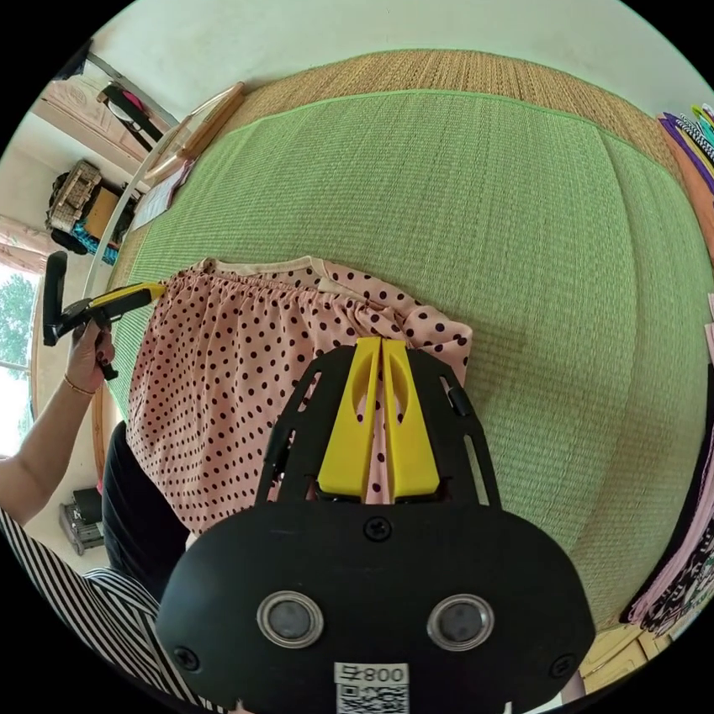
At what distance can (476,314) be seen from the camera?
16.9 centimetres

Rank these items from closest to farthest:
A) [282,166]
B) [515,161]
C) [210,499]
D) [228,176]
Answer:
[515,161], [210,499], [282,166], [228,176]

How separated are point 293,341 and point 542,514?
0.866ft

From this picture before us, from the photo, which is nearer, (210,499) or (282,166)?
(210,499)

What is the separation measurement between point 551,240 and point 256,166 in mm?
427

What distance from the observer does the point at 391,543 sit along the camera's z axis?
0.042 meters

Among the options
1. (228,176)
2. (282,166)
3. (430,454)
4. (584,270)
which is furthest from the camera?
(228,176)

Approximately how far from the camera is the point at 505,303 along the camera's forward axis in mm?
161

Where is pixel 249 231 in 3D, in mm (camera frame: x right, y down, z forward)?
(-147, -164, 272)

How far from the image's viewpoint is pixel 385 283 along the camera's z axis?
18.7 cm

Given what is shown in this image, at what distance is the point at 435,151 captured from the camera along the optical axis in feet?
0.640

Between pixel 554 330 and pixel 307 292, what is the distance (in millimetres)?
217

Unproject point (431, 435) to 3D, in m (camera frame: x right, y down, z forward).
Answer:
(0.024, 0.026, 0.072)

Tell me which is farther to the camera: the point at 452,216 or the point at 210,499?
the point at 210,499

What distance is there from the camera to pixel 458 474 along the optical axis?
0.196ft

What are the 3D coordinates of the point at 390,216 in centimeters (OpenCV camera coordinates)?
(3.1, -13.7, 20.5)

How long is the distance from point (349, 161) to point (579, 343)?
0.315 meters

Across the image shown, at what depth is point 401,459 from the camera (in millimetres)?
67

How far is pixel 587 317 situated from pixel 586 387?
58 millimetres

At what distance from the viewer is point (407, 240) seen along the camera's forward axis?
196 millimetres

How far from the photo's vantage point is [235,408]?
0.746 ft

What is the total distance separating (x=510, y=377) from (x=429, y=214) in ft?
0.536
